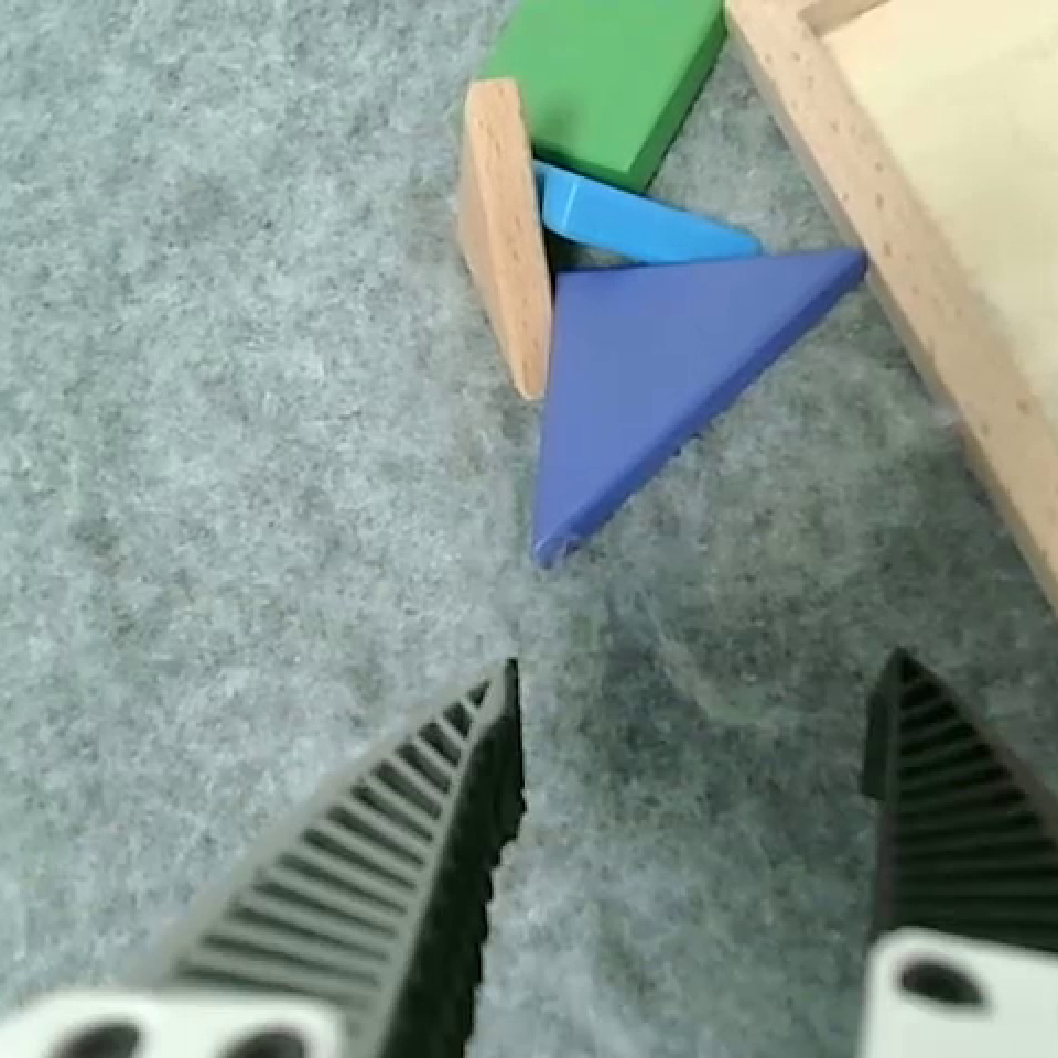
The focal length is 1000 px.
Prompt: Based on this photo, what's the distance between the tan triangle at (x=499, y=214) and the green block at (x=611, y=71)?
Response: 1.2 in

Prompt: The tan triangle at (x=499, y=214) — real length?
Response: 1.7 in

